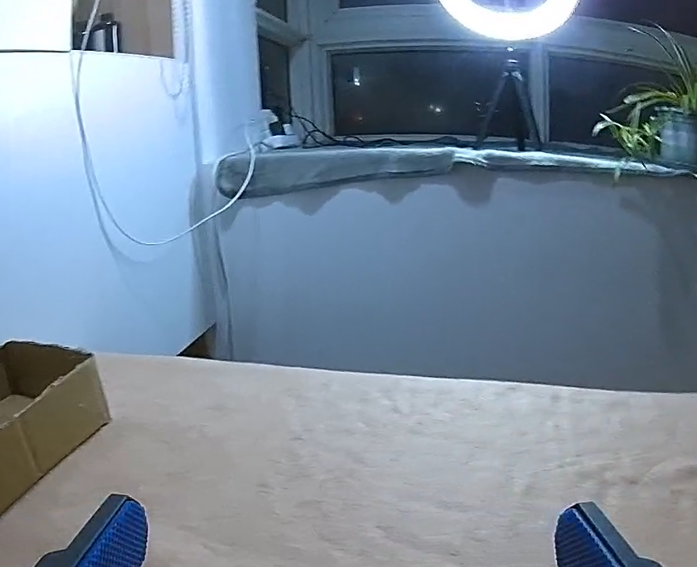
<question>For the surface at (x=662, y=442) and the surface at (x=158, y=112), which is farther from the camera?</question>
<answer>the surface at (x=158, y=112)</answer>
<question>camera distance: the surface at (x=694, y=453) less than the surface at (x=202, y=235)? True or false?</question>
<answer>true</answer>
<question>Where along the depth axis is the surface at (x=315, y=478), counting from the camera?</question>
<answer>~32.6 cm</answer>
